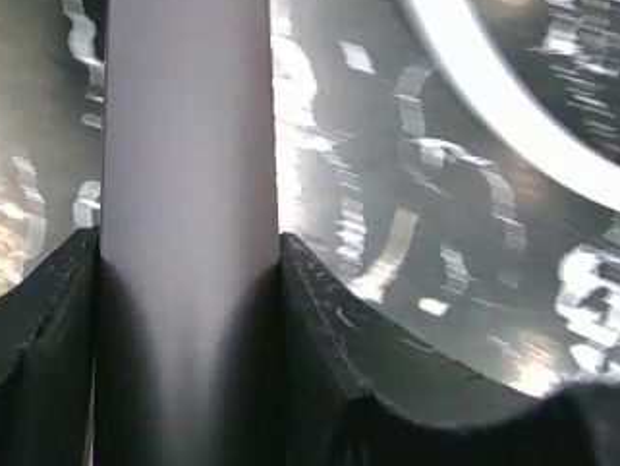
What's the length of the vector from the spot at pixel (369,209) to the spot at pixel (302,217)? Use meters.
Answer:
0.023 meters
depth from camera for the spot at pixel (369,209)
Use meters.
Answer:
0.251 meters
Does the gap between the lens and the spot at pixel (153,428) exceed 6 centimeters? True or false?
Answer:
True
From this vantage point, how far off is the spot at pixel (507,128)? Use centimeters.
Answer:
24.1 centimeters
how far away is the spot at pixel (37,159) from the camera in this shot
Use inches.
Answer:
8.3 inches
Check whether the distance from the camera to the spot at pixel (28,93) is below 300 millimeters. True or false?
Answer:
True
